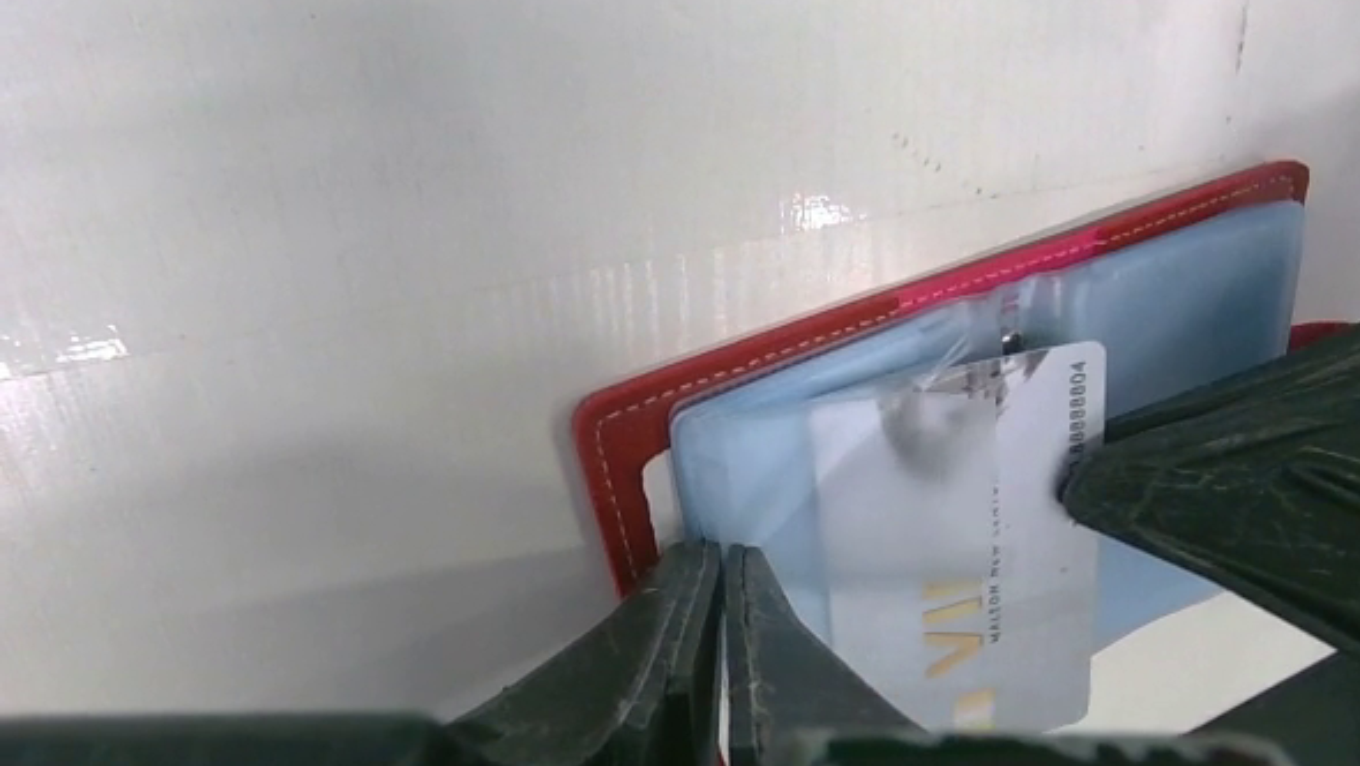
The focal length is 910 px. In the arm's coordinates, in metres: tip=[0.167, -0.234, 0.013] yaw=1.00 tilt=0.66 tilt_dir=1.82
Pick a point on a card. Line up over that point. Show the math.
Card: at (960, 573)
Where the gripper would land: (708, 542)
Error right in the picture: about 0.046 m
Error up in the picture: about -0.013 m
Picture right, in the arm's axes = (cos(yaw), sin(yaw)) = (cos(1.00), sin(1.00)) = (0.540, 0.841)
Picture up, in the arm's axes = (-sin(yaw), cos(yaw)) = (-0.841, 0.540)
Move = error right * picture right + error up * picture up = 0.046 * (0.540, 0.841) + (-0.013) * (-0.841, 0.540) = (0.036, 0.032) m
Target = tip + move = (0.167, -0.234) + (0.036, 0.032) = (0.203, -0.202) m
Distance to move = sqrt(0.036^2 + 0.032^2) = 0.048 m
Lined up before moving (within 0.02 m)? 0.048 >= 0.02, so no
